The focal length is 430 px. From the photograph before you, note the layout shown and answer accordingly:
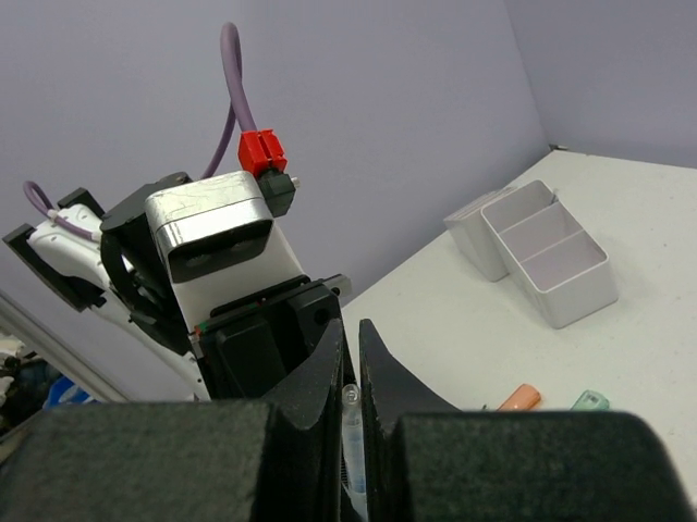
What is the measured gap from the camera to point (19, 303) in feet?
2.28

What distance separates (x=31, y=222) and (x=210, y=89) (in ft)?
1.14

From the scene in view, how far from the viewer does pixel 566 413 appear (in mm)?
34

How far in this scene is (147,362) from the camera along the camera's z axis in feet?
2.66

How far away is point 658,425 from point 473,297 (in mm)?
315

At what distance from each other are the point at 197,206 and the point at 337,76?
2.232ft

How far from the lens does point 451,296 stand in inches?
28.25

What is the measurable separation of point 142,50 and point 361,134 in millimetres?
378

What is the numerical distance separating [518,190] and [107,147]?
628 mm

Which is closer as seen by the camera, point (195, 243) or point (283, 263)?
point (195, 243)

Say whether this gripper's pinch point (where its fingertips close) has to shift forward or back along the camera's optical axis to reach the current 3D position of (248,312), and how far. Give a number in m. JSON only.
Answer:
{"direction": "forward", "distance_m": 0.033}

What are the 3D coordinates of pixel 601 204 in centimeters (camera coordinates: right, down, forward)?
(40.4, -10.4, 70.1)

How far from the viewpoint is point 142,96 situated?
25.83 inches

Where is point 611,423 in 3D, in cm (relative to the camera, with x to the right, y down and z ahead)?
(2.0, 1.2, 3.3)

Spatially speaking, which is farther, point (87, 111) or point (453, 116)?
point (453, 116)

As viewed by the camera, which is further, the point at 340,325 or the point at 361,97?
the point at 361,97

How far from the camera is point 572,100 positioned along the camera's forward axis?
0.82 m

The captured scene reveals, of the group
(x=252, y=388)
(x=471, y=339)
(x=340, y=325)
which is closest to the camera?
(x=340, y=325)

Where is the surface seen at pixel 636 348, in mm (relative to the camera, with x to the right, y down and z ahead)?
(319, 92, 483)

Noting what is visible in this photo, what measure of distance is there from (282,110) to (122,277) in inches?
22.81

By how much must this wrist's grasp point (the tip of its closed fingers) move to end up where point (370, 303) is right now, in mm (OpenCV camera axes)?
(27, 51, 673)

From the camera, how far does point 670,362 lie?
17.80 inches

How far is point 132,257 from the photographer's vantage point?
0.741 ft

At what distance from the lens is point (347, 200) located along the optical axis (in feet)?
2.75

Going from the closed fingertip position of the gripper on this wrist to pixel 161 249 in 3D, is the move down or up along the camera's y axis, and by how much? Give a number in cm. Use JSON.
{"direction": "up", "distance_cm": 2.4}

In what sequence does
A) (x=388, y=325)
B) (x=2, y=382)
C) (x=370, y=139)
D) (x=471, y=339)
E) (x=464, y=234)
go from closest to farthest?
1. (x=471, y=339)
2. (x=464, y=234)
3. (x=388, y=325)
4. (x=370, y=139)
5. (x=2, y=382)

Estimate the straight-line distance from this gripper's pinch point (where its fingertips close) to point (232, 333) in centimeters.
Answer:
5.4
